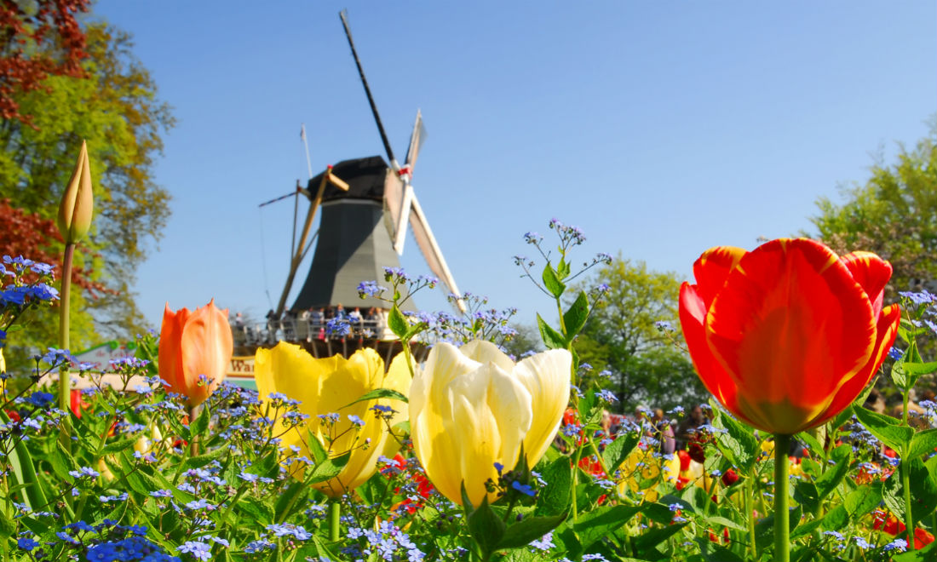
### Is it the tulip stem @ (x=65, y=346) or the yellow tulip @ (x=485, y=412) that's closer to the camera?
the yellow tulip

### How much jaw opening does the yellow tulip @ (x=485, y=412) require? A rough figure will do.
6 centimetres

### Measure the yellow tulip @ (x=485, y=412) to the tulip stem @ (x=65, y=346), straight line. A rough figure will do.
30 centimetres

